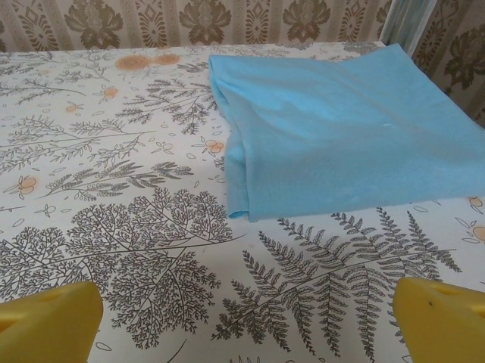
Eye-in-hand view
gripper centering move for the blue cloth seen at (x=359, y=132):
right by 0.092 m / up by 0.007 m
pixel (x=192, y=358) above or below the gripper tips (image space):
below
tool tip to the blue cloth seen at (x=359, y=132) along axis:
0.161 m
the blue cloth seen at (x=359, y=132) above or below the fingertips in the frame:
above
